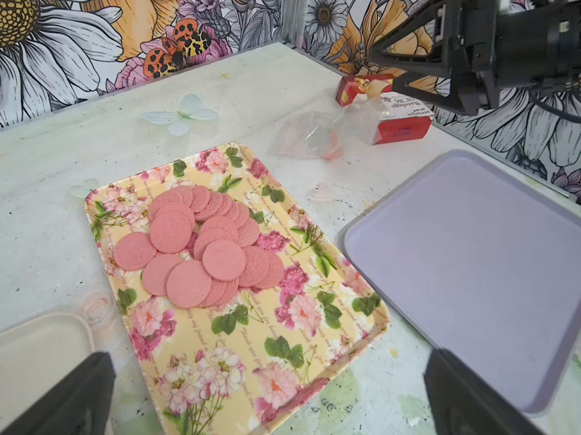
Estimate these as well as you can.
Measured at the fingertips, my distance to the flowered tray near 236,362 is 20.9 cm.
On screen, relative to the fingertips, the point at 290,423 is lower.
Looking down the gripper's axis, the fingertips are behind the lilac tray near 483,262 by 24.0 cm.
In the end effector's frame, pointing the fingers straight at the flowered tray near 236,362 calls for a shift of 3.2 cm left and 16.5 cm down.
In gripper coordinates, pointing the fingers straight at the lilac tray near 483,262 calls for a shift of 24.7 cm right and 15.8 cm down.
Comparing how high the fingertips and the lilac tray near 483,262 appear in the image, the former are lower.
